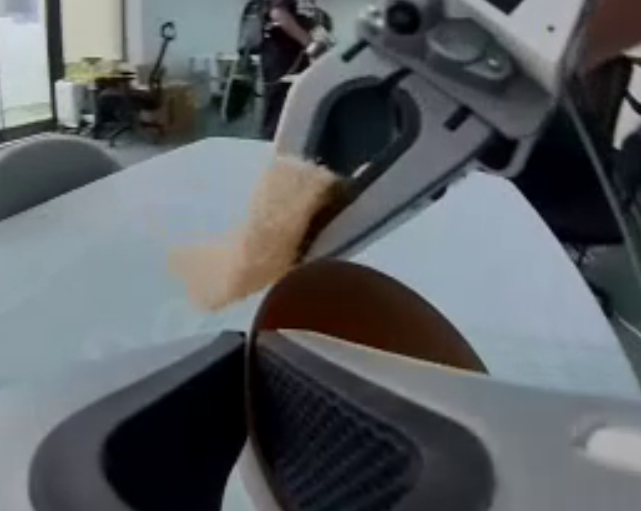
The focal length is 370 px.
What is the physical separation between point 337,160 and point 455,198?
1.399 ft

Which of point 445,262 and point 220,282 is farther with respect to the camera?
point 445,262

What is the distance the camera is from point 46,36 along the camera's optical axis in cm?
259.8

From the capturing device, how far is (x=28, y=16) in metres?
2.337

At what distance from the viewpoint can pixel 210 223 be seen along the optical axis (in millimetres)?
456

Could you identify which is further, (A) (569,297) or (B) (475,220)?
(B) (475,220)

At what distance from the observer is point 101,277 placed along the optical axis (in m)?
0.337

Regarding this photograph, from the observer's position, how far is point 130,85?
117.28 inches

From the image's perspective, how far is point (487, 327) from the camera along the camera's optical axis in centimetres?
34.7

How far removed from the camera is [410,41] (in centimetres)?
16.0

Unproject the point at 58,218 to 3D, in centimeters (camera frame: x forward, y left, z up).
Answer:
(41.6, 33.6, 3.2)

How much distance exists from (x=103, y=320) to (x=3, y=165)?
328 millimetres

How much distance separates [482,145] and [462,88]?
2.9 centimetres

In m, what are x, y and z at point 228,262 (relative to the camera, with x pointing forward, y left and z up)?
(0.155, 0.038, -0.004)

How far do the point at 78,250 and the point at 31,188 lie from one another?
191mm

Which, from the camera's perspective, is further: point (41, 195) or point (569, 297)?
point (41, 195)

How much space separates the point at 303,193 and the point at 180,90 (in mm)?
3843

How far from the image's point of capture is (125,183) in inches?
20.78

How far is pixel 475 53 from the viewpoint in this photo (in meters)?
0.150

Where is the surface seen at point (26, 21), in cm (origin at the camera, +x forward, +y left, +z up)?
(233.6, 272.5, 205.2)

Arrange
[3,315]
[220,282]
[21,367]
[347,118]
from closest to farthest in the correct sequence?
[220,282]
[347,118]
[21,367]
[3,315]

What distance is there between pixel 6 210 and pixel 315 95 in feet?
1.572

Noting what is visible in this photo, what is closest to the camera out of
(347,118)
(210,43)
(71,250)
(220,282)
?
(220,282)
